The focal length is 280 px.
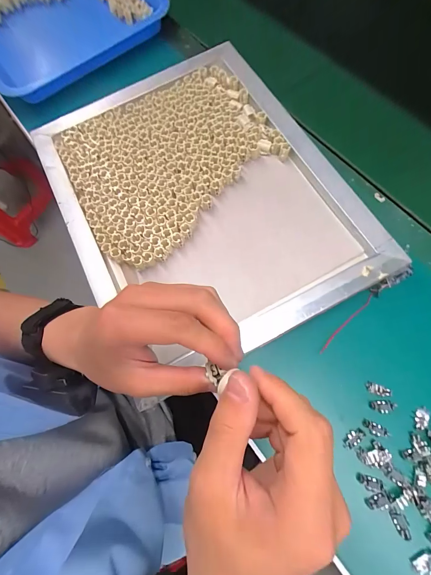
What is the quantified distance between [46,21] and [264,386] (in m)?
0.861

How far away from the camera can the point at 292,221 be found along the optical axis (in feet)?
1.323

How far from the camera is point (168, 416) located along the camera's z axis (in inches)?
16.87

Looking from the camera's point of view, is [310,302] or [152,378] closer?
[152,378]

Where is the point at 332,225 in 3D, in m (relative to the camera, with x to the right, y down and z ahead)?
(0.161, -0.085, 0.379)

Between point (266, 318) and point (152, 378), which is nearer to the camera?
point (152, 378)

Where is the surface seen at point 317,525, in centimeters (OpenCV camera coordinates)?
(4.3, 10.0, 11.5)

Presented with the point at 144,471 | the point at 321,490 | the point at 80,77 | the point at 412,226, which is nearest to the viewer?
the point at 321,490

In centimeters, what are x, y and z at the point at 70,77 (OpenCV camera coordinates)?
(-28.6, -41.4, 54.3)

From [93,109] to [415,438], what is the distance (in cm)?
64.8

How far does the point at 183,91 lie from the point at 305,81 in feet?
0.655

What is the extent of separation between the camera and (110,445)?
289mm

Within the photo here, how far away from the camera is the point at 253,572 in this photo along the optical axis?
4.81 inches

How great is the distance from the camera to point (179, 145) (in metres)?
0.415

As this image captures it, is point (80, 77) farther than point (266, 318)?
Yes

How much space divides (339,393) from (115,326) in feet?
0.874

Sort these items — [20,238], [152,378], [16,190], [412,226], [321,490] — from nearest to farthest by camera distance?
[321,490] → [152,378] → [412,226] → [20,238] → [16,190]

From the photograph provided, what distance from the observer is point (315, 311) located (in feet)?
1.066

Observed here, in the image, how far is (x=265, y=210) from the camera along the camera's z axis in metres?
0.406

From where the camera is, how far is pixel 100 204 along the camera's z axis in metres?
0.392

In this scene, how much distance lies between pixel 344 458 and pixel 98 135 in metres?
0.550

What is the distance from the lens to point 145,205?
386 millimetres

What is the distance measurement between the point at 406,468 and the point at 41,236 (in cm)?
149.1
